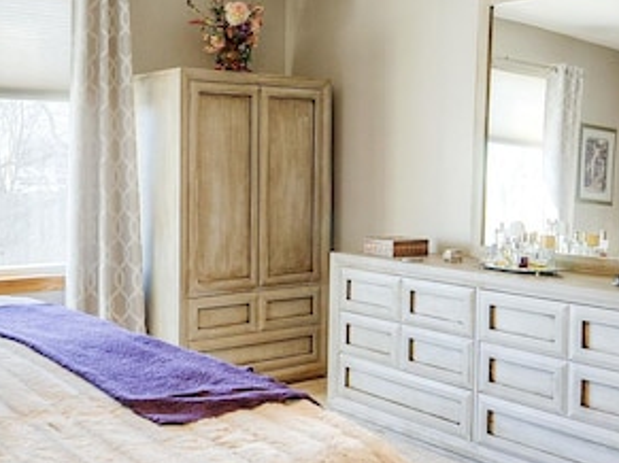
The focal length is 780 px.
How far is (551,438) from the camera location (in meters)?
3.35

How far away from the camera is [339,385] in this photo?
419 centimetres

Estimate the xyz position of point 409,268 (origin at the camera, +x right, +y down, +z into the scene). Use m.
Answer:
(0.46, 0.17, 3.82)

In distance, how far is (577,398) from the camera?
3268 mm

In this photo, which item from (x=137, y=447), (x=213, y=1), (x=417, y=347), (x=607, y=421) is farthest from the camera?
(x=213, y=1)

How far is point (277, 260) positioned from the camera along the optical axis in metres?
4.60

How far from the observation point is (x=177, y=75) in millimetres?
4087

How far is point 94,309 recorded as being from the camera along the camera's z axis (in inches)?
165

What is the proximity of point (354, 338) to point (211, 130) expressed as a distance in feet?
4.37

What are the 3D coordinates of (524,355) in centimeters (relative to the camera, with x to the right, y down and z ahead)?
(86, 50, 342)

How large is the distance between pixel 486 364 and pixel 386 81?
181 cm

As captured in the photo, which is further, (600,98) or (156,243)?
(156,243)

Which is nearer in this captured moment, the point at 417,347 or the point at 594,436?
the point at 594,436

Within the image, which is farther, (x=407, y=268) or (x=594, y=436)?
(x=407, y=268)

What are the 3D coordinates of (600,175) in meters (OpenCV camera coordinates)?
(1.26, -0.26, 3.65)

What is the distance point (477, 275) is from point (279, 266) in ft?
4.49

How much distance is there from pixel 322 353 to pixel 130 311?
1.23 meters

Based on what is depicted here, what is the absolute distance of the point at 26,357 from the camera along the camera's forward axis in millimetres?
2273

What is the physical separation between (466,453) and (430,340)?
50cm

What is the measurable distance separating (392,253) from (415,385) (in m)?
0.64

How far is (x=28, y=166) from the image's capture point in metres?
4.10

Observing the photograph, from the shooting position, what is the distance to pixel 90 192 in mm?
4123

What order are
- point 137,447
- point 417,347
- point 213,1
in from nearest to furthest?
point 137,447
point 417,347
point 213,1
